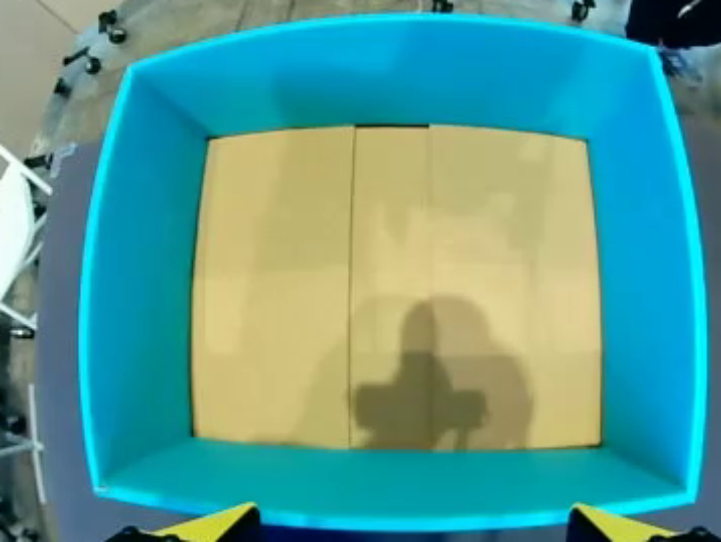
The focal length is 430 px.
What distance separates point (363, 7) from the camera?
4.504 feet

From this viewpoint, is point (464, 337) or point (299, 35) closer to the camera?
point (299, 35)

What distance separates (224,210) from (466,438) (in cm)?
28.7

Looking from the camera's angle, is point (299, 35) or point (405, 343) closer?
point (299, 35)

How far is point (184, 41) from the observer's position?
149.1 cm

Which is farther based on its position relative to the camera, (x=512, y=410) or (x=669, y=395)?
(x=512, y=410)

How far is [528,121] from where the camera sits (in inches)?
13.17

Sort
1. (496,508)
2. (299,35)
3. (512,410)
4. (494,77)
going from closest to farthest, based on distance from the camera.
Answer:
(496,508) → (299,35) → (494,77) → (512,410)

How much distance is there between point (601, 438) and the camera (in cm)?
29.4

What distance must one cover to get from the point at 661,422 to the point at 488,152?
257 millimetres

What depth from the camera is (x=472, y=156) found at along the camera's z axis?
1.157ft

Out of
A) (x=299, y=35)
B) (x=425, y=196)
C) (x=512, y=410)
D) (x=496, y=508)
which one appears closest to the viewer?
(x=496, y=508)

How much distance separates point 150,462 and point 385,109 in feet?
1.08

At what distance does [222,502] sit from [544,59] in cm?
34.4

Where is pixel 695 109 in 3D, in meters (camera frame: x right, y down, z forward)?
(1.204, -0.690, 1.159)

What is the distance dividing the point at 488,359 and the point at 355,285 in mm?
122

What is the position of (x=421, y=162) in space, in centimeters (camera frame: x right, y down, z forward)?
(5.0, -9.5, 35.8)

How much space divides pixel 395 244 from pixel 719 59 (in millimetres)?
1942

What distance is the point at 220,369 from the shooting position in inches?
13.71

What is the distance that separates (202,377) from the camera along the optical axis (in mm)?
349

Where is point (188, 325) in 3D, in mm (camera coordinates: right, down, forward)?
(-154, 43, 357)

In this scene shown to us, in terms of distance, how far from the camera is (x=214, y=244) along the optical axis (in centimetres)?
36.9

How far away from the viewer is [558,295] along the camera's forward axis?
0.32 meters
